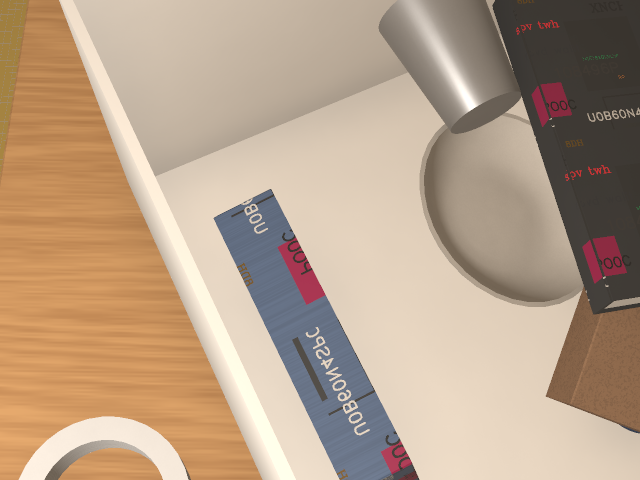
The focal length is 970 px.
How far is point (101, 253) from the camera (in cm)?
66.0
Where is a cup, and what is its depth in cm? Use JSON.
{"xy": [453, 58], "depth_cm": 54.9}
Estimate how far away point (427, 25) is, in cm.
55.3
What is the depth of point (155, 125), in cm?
62.4
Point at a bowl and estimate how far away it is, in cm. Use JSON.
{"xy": [498, 213], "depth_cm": 60.3}
